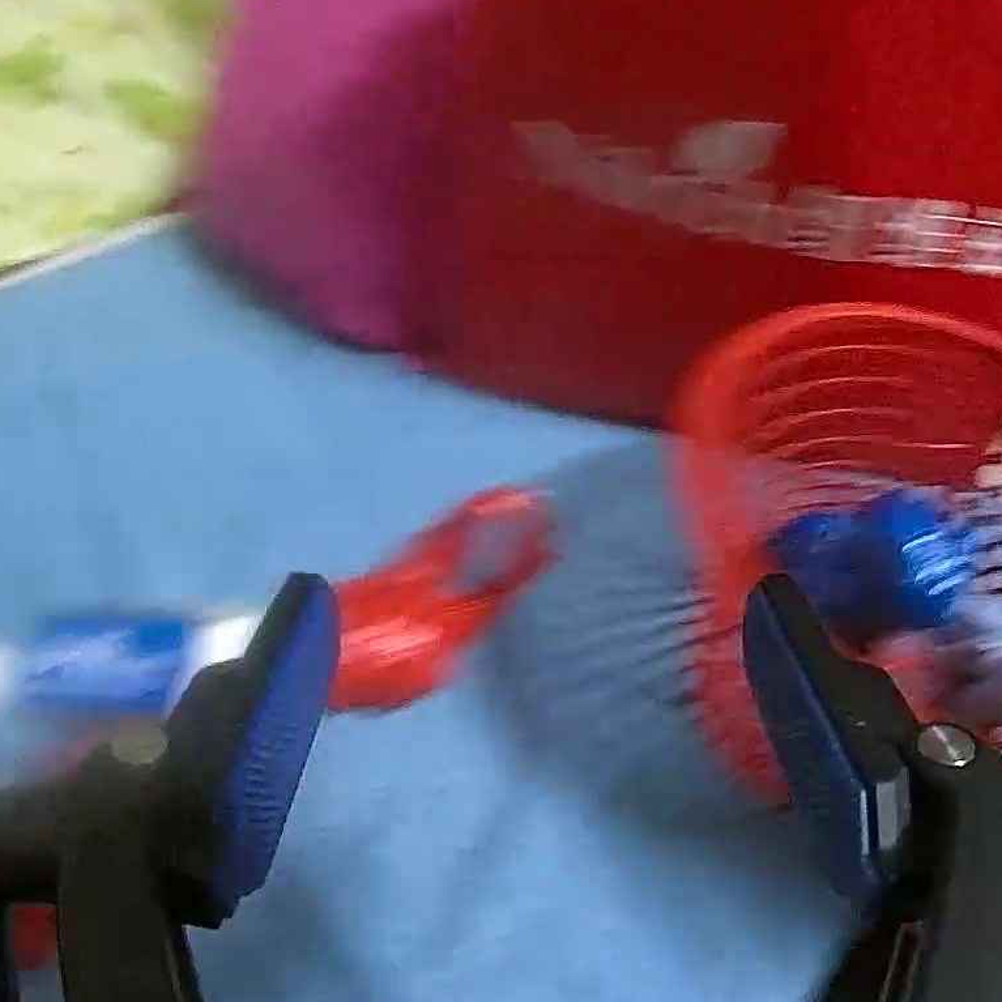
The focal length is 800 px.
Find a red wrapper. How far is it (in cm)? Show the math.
Pixel: (447, 598)
Endpoints: (405, 549), (468, 646)
Apparent size = √((468 - 405)² + (646 - 549)²) = 116 px
Real size ≈ 5.2 cm
Depth = focal length × real size / apparent size = 800 × 5.2 / 116 = 35.9 cm
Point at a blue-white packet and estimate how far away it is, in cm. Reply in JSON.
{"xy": [120, 657], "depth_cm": 28.6}
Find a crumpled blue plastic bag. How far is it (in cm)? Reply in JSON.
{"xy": [891, 553], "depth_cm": 26.6}
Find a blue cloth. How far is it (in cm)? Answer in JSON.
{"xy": [16, 429], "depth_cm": 45.4}
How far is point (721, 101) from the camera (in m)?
0.315
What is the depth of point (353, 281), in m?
0.512
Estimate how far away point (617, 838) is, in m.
0.279
